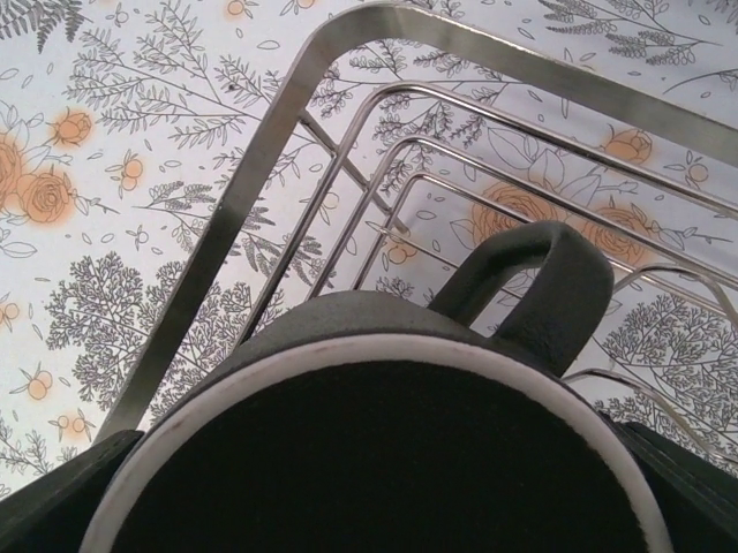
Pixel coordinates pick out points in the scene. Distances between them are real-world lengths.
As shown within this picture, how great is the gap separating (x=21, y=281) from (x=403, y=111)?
0.705 ft

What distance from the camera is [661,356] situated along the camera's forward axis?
0.657 feet

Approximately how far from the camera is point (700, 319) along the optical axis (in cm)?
19.9

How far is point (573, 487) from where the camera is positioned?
0.066m

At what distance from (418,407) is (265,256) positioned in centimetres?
18.1

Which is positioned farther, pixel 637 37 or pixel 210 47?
pixel 210 47

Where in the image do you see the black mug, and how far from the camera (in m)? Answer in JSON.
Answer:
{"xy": [388, 461], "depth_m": 0.066}

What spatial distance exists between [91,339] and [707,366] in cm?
28.0

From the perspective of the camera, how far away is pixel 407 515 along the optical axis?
0.222ft

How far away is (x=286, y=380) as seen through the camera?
0.207ft

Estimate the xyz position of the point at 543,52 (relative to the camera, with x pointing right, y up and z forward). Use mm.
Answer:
(79, 101, 223)

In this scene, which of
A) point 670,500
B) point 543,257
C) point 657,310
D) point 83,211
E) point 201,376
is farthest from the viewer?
point 83,211

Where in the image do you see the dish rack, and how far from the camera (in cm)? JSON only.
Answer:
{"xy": [251, 190], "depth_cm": 12.4}

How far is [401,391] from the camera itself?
2.53 inches

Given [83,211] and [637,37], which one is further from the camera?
[83,211]

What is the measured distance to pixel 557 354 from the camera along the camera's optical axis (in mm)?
83

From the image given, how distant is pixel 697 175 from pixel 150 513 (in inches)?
9.07

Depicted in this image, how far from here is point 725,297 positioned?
7.81 inches

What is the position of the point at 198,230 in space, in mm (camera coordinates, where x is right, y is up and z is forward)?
(-83, 22, 243)
